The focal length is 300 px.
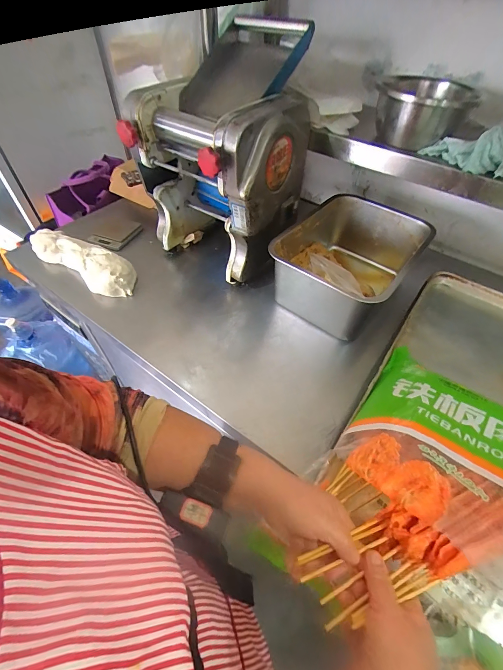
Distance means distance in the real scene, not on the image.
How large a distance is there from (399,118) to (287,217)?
11.93 inches

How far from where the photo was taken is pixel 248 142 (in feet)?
1.705

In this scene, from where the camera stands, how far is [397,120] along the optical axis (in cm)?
60.7

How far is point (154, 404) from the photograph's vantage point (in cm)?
33.5

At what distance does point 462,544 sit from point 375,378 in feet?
0.820

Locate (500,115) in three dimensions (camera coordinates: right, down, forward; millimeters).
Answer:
(602, -532, 729)

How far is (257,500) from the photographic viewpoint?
304 mm

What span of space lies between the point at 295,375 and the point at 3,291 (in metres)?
1.319

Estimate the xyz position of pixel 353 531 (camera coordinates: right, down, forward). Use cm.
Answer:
(10.7, 20.8, 31.9)

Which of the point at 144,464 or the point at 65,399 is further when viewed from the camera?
the point at 144,464

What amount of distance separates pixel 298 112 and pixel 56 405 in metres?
0.748

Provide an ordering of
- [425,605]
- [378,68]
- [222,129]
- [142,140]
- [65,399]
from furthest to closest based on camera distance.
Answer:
[378,68] > [142,140] > [222,129] > [425,605] > [65,399]

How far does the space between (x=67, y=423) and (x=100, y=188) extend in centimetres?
102.6

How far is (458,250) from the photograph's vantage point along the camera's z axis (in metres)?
0.913

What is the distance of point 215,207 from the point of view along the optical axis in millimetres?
784

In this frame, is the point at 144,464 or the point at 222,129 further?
the point at 222,129

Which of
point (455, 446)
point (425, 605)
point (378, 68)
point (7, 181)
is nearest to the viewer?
point (425, 605)

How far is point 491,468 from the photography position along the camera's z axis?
1.132 feet

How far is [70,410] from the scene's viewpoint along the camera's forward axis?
24.8 centimetres

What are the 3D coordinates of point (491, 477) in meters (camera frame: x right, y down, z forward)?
(0.270, 0.160, 0.339)

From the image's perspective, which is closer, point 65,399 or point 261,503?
point 65,399

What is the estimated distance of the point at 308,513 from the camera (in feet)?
0.950

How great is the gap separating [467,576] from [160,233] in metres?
0.877
